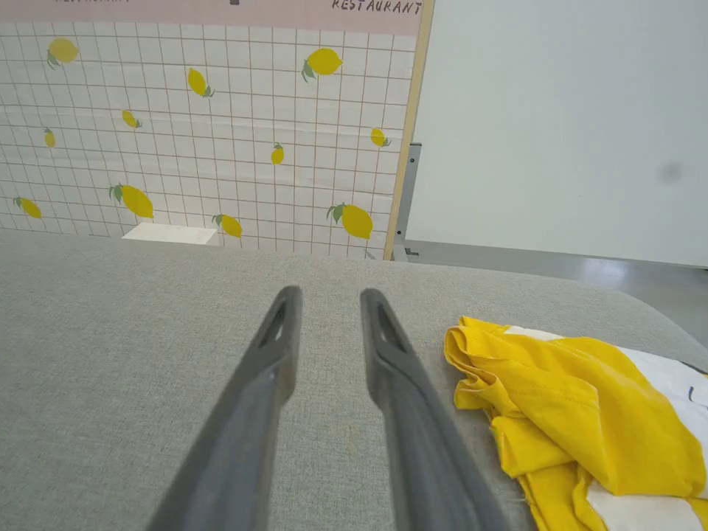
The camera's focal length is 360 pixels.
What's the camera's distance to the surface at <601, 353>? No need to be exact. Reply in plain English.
The depth is 11 in.
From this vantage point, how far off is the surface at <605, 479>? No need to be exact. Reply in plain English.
It's 8 in away.
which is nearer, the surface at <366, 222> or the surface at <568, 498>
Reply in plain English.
The surface at <568, 498>.
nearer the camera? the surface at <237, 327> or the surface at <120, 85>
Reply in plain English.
The surface at <237, 327> is nearer the lens.
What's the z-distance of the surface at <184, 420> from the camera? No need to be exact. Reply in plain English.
That's 9 in.
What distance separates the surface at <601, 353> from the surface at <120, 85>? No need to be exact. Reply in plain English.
roughly 39 in
